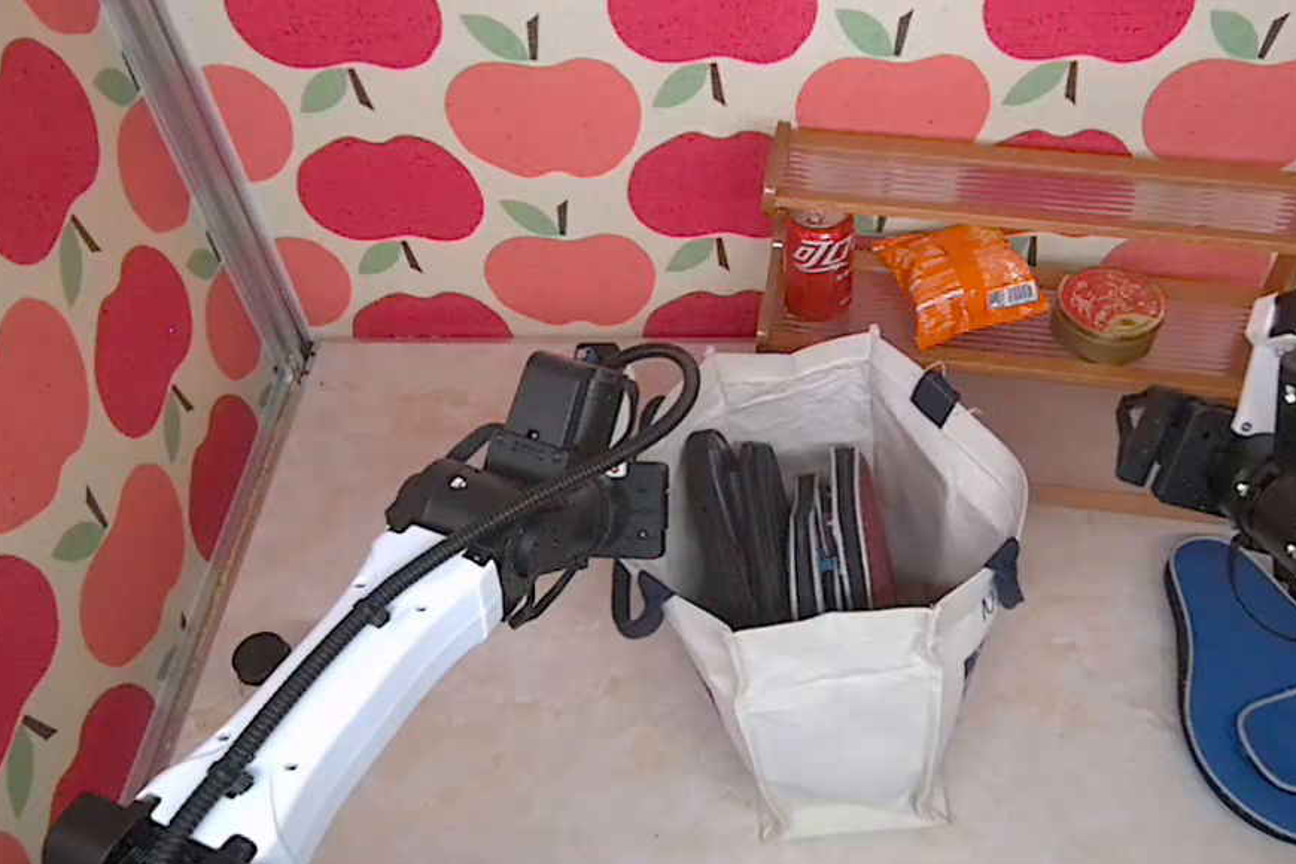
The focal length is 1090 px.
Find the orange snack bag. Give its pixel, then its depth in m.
(967, 280), 1.013 m
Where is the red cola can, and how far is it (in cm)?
(820, 243), 96.4 cm
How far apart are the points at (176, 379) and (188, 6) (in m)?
0.337
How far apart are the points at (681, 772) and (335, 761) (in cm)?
49.0
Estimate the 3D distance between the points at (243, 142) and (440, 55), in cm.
23.4
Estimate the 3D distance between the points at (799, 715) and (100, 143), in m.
0.750
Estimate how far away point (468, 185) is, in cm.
111.3
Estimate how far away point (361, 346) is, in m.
1.267
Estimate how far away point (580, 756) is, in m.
0.933
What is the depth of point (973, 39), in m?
1.007
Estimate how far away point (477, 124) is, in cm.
106.1
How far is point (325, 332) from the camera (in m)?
1.278
